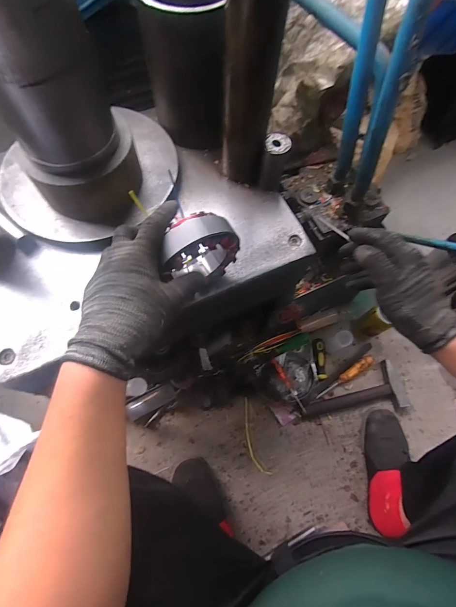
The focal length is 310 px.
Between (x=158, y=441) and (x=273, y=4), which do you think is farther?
(x=158, y=441)

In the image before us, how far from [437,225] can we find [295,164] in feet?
2.178

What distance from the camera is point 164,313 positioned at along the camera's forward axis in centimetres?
29.5

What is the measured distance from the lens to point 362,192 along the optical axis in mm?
542

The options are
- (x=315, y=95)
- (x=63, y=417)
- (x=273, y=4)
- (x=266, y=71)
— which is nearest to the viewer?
(x=63, y=417)

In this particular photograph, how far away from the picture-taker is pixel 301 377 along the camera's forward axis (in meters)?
0.773

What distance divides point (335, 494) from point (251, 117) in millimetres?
787

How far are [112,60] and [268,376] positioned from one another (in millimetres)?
745

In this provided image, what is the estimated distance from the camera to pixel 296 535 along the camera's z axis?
2.253 ft

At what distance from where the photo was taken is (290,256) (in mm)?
456

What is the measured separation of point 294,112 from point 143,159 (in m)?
0.306

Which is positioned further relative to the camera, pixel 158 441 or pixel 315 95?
pixel 158 441

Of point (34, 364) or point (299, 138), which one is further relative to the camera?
point (299, 138)

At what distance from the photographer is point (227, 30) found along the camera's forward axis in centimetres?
33.6

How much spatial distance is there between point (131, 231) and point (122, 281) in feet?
0.244

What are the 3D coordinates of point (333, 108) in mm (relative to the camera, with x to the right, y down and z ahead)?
(212, -394, 647)

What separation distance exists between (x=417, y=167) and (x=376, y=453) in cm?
97.4

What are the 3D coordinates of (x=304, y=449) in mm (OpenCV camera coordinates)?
(188, 360, 754)

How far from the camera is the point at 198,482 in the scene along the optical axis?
2.229ft

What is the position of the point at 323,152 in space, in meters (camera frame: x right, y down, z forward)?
(0.196, -0.311, 0.656)

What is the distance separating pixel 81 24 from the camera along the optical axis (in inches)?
11.99

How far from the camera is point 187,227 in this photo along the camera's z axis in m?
0.330

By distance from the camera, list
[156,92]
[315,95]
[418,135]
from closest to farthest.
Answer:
[156,92], [315,95], [418,135]
